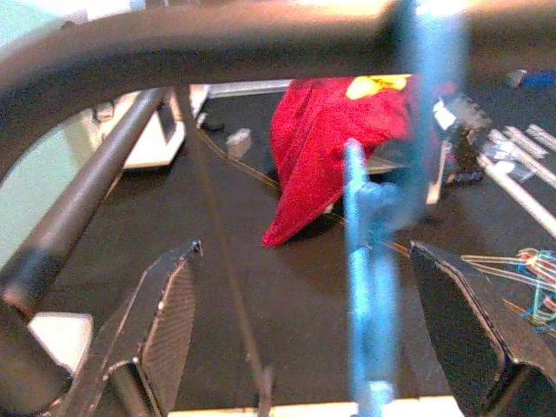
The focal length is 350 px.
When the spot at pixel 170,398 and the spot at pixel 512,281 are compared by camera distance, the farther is the spot at pixel 512,281.
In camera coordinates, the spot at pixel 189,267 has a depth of 0.099 m.
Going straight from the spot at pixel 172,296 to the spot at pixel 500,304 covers 0.075 m.
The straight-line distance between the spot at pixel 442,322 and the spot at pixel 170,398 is 0.070 m.
